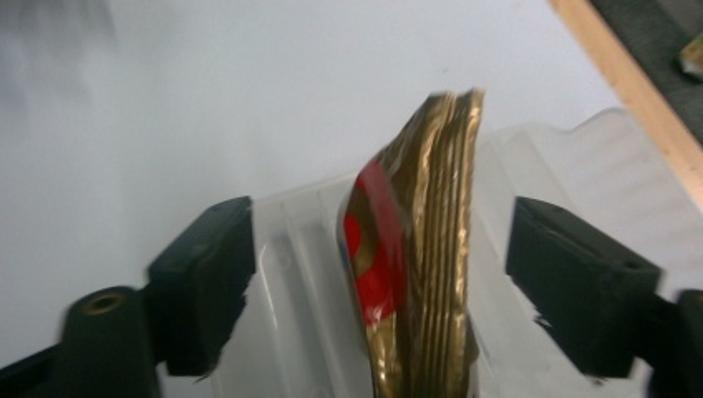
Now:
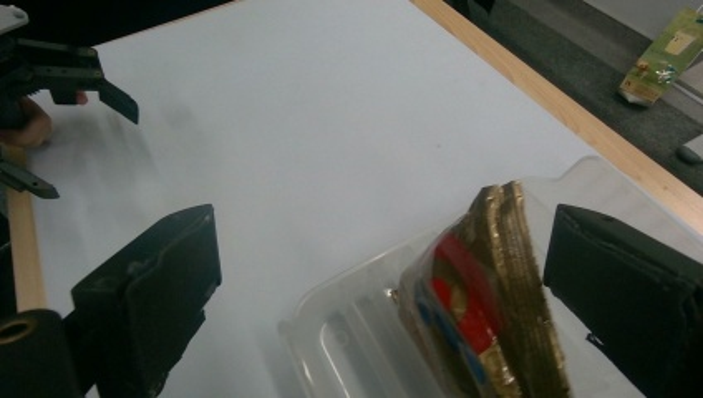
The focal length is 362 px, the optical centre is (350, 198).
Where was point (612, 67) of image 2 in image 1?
[681, 27]
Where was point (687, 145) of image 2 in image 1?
out of view
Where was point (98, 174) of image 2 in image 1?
[47, 32]
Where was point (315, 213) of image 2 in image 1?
[285, 121]
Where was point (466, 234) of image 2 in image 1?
[391, 162]
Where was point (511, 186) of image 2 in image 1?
[469, 100]
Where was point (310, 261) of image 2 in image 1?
[268, 173]
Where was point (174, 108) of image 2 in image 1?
out of view
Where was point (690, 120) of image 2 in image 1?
out of view
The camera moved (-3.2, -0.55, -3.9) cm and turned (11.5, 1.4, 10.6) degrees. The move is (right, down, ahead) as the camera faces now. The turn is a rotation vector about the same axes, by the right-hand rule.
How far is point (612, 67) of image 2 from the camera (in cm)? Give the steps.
Same point in image 1: (681, 27)
Lens distortion: small
Without the rotation = (681, 27) rotated by (-11.5, -1.4, -10.6) degrees = (612, 61)
Parallax in y = 61 − 67 = -6 px, too small to triangulate
Depth by eye ≈ 130.2 cm
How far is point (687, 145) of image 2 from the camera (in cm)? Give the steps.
Same point in image 1: out of view, so can't triangulate
Depth by eye ≈ 109.0 cm
